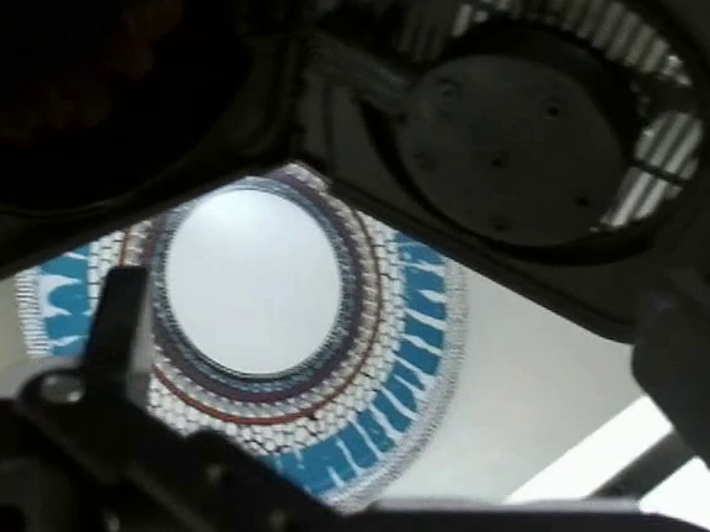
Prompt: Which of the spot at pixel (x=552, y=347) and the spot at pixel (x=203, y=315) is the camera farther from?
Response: spot at pixel (x=552, y=347)

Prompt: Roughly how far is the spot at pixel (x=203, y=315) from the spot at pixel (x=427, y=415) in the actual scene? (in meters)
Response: 0.230

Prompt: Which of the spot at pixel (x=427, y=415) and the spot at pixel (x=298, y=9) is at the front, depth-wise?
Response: spot at pixel (x=298, y=9)

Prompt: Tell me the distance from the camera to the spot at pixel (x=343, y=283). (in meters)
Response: 0.872

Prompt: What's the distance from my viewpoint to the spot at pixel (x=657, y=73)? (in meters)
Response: 0.278

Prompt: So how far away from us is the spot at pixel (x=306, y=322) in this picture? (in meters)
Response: 0.856

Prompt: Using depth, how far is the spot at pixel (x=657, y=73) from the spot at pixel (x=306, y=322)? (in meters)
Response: 0.603

